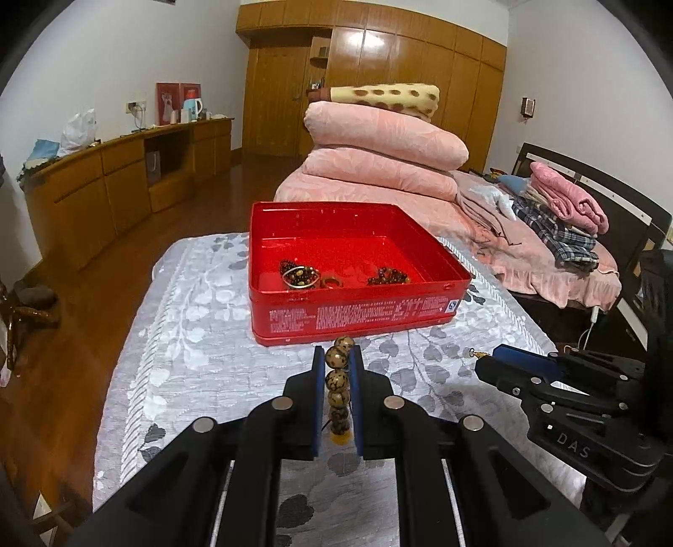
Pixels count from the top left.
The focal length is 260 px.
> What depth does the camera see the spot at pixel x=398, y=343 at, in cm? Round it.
27 cm
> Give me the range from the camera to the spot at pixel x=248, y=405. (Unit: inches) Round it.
7 in
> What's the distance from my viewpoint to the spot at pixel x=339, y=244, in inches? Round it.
17 in
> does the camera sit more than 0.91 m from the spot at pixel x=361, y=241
No
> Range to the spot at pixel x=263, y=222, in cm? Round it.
39 cm
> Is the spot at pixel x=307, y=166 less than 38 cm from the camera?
No
